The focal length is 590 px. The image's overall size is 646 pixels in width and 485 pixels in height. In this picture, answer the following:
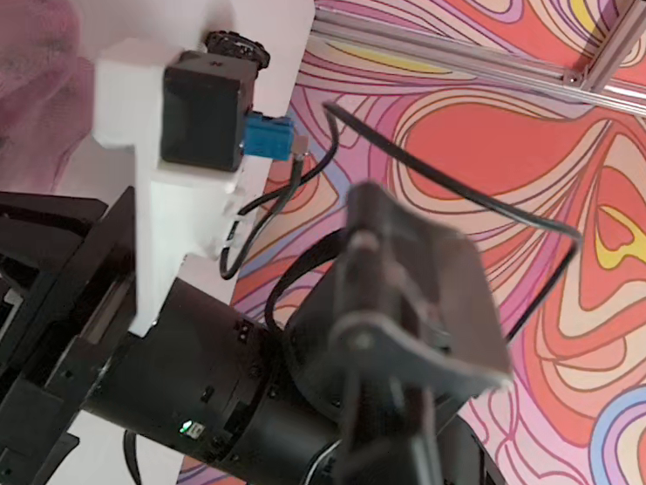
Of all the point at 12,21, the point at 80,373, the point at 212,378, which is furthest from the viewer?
the point at 12,21

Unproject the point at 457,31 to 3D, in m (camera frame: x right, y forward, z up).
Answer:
(0.210, 0.860, 0.305)

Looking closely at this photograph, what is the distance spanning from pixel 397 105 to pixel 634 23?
0.359 m

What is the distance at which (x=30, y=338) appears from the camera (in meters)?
0.236

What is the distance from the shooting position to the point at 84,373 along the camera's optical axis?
218 millimetres

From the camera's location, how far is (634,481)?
0.737 metres

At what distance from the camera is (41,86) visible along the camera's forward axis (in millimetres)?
287

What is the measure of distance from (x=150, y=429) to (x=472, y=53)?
78.2cm

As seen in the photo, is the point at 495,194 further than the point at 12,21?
Yes

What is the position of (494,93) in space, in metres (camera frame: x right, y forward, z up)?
(0.278, 0.889, 0.223)

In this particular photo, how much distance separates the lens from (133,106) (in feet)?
0.632

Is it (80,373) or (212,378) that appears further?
(212,378)

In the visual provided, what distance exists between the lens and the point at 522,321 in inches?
29.43

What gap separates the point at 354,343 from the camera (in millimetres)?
83

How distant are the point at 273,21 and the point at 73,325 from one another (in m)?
0.531

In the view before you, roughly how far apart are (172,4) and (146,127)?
0.985ft

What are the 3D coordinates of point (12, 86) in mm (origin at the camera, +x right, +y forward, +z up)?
(-129, 272, 64)

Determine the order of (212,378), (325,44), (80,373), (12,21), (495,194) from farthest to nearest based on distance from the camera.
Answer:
(325,44) > (495,194) > (12,21) > (212,378) > (80,373)

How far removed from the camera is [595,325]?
78.7 centimetres

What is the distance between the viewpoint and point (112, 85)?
0.191 metres

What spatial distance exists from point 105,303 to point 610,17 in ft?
2.488

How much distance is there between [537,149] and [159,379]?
756 mm
